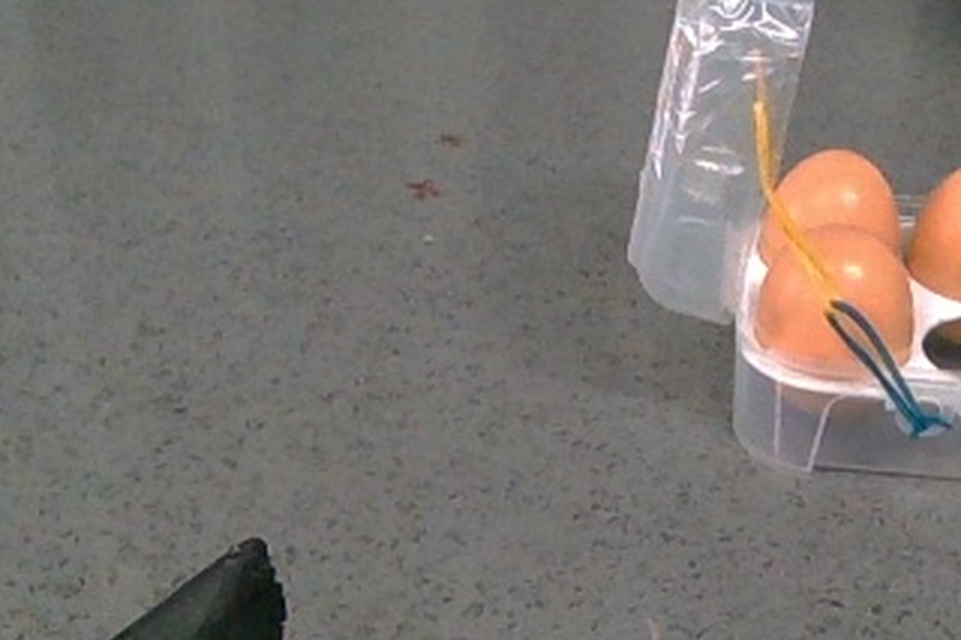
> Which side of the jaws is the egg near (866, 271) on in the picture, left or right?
right
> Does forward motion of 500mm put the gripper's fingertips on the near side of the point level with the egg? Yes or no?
No.
